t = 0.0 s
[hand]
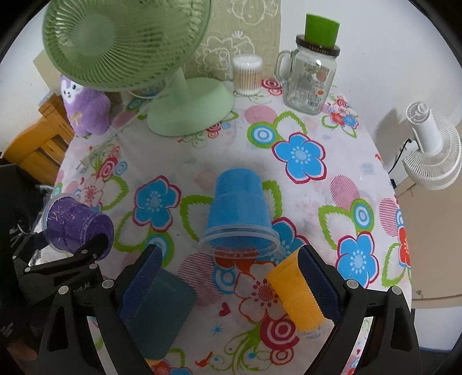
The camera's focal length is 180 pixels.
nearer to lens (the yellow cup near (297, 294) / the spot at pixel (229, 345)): The yellow cup near (297, 294)
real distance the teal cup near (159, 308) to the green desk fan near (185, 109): 11.7 inches
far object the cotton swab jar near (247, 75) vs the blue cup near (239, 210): The cotton swab jar
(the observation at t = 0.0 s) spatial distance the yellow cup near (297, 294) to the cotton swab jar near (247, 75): 13.4 inches
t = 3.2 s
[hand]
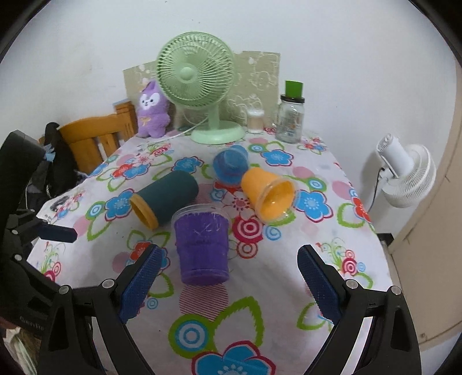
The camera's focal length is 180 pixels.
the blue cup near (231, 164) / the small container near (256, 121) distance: 11.0 inches
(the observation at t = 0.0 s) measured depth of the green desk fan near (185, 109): 10.9 inches
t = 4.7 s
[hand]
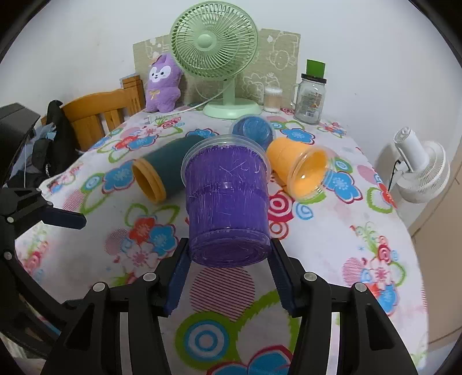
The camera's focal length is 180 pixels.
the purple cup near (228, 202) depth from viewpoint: 4.0 inches
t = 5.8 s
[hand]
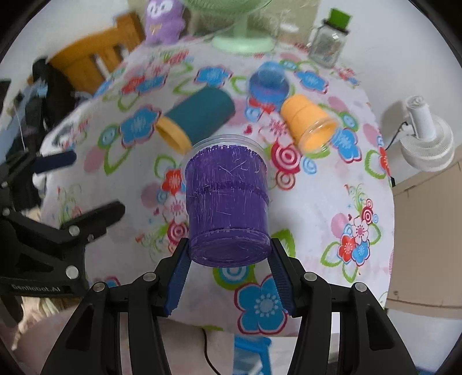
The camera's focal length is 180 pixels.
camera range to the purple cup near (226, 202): 4.0 inches
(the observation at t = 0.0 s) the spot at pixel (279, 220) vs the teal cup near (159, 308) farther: The spot at pixel (279, 220)
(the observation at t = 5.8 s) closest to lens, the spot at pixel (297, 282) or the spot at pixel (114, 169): The spot at pixel (297, 282)
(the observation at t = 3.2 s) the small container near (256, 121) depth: 20.8 inches
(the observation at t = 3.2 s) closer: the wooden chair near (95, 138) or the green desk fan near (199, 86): The green desk fan
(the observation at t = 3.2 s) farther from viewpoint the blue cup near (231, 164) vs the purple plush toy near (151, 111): The purple plush toy
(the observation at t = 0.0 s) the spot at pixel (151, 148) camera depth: 10.8 inches
